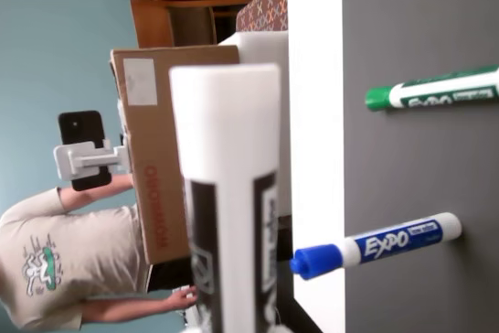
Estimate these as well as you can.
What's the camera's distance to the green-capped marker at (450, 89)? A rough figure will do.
0.18 m
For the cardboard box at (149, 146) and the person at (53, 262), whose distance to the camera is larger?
the person
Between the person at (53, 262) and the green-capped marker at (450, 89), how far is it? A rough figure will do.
1.13 m
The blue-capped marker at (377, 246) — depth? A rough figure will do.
0.19 m
